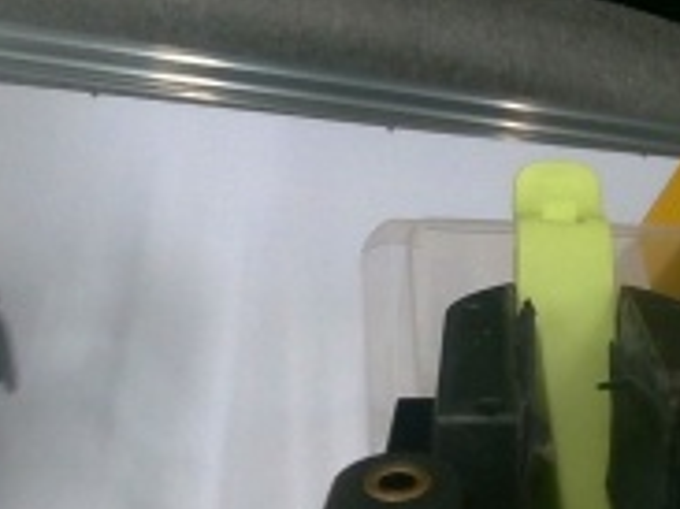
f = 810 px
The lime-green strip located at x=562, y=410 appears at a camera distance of 0.087 meters.
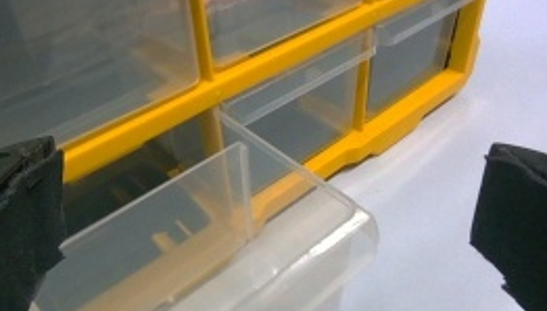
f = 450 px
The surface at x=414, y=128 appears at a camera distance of 0.375 meters.
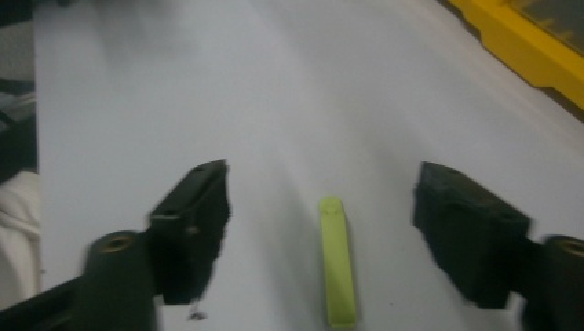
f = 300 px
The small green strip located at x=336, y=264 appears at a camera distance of 0.151 meters.
